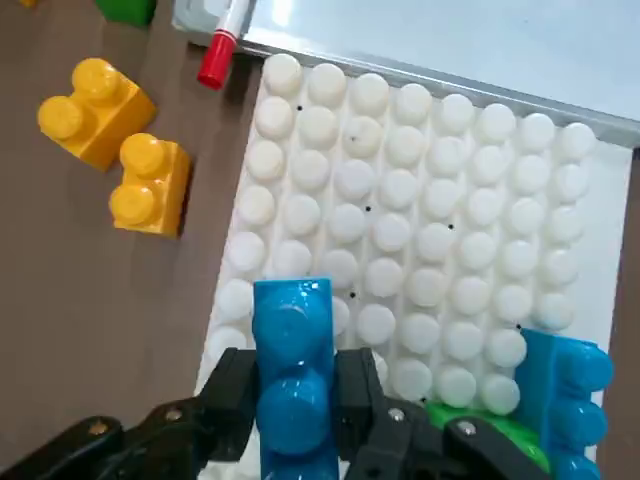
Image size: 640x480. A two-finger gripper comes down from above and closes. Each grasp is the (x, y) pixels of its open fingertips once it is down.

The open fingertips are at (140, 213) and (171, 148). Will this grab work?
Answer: No

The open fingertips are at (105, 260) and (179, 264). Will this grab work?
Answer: No

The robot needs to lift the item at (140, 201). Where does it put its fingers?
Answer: [[116, 183], [192, 195]]

